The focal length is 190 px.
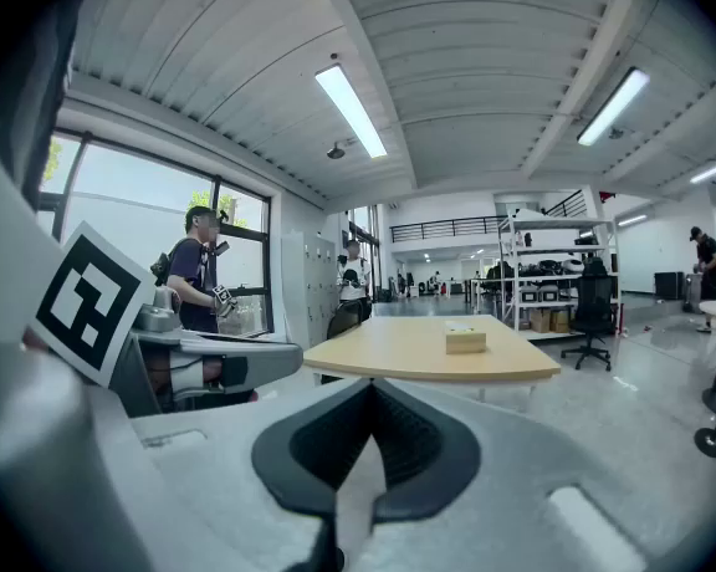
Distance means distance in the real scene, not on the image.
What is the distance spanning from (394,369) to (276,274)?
8.253ft

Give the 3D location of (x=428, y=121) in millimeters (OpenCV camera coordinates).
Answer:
(741, -1841, 1600)

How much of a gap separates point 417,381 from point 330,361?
0.347m

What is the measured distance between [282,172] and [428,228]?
387.8 cm

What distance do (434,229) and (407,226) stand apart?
0.776 meters

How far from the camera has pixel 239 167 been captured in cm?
195.3

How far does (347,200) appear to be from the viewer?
3421 millimetres

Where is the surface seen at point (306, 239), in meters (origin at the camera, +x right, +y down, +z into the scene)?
(-0.716, -0.640, 2.527)

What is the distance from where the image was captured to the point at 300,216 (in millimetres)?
3031

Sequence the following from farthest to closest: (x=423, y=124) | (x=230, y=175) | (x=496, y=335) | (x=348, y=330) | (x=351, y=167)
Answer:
(x=351, y=167)
(x=230, y=175)
(x=423, y=124)
(x=348, y=330)
(x=496, y=335)

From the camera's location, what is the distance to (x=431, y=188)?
2.839 metres

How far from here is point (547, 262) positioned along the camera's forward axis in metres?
1.958

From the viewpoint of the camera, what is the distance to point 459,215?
4.525 metres

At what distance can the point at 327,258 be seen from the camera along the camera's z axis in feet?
9.769

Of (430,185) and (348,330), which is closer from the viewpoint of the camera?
(348,330)

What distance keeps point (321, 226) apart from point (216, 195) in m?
1.929

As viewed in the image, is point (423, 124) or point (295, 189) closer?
point (423, 124)

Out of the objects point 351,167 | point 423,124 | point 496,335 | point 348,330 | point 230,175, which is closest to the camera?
point 496,335

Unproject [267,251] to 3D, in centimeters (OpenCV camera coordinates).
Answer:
(-137.9, -51.8, 273.0)

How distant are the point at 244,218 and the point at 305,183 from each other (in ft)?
3.788

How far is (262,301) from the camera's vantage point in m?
2.782

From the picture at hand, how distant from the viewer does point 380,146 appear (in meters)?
1.679
